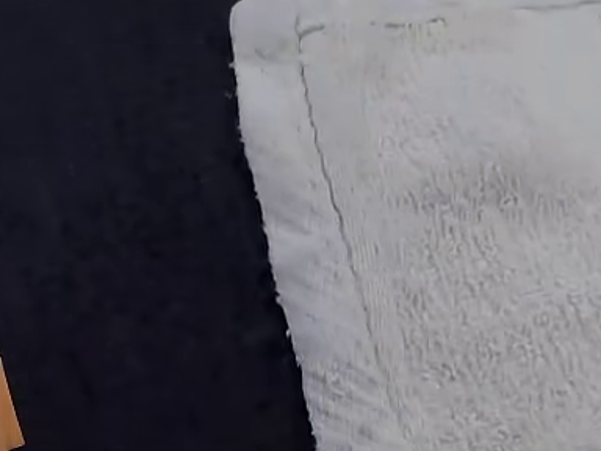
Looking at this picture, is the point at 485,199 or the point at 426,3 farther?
the point at 426,3

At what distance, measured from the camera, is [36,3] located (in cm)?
17.5

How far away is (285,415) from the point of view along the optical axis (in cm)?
13.6

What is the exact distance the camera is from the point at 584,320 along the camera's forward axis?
14.5 cm

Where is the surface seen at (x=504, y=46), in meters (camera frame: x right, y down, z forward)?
(0.042, -0.038, 0.173)

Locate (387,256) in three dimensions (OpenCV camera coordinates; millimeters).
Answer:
(15, 5, 149)

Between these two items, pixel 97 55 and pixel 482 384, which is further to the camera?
pixel 97 55

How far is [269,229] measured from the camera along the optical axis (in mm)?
151

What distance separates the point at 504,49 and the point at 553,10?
0.061 feet

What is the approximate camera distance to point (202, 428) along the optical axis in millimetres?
134

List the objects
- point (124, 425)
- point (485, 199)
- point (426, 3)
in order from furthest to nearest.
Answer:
point (426, 3) > point (485, 199) > point (124, 425)

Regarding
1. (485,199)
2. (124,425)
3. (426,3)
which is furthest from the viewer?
(426,3)

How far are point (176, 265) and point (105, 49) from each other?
0.169 feet

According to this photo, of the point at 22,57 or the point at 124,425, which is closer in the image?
the point at 124,425

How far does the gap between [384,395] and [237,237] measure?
3.8 centimetres

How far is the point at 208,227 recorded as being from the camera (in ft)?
0.496

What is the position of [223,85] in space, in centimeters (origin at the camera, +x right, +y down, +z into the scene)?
(-1.5, -2.7, 16.6)

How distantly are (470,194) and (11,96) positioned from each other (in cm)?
9.2

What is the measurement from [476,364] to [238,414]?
0.040 metres

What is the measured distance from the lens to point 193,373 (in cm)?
13.8

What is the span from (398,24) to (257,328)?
0.072 metres

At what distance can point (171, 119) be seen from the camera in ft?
0.530

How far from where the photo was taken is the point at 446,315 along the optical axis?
0.144 m
